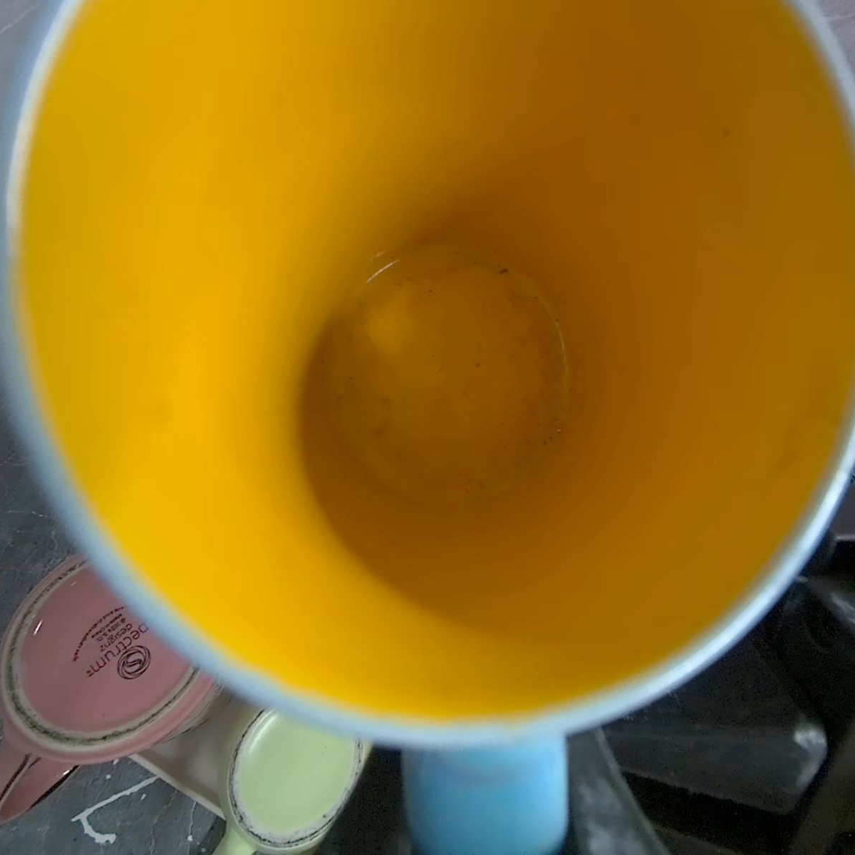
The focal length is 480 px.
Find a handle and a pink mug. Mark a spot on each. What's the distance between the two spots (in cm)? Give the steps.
Handle: pixel (485, 796), depth ≈ 5.3 cm
Pink mug: pixel (95, 690), depth ≈ 20.0 cm
Gap in the image plane ≈ 18.0 cm
Depth gap = 20.0 - 5.3 = 14.7 cm
Straight-line distance = sqrt(gap in the image plane^2 + depth gap^2) = sqrt(18.0^2 + 14.7^2) = 23.2 cm
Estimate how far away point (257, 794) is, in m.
0.209
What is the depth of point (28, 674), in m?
0.194
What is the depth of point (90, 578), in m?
0.213
